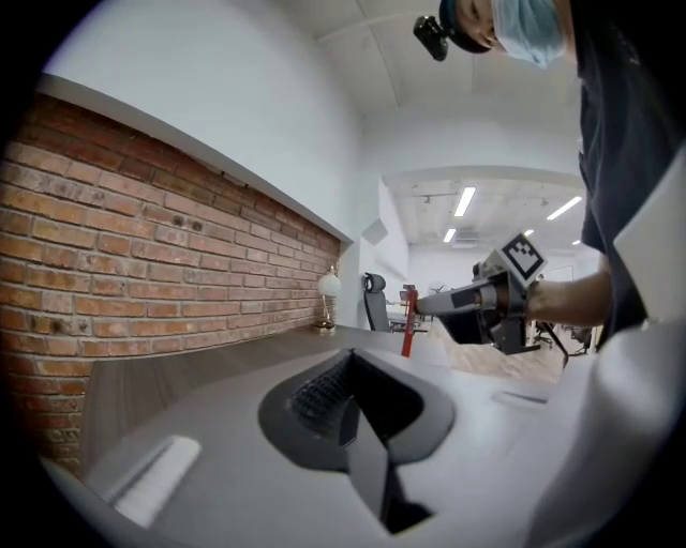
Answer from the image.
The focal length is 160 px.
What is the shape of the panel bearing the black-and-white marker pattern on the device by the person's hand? Square.
Out of the spot at pixel [309, 238] and the point @ [407, 332], which is closer in? the point @ [407, 332]
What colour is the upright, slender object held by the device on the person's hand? The slender object is red.
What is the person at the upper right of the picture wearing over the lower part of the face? It is a face mask.
What's the distance from my viewpoint to the spot at pixel [471, 258]? 4.683 m
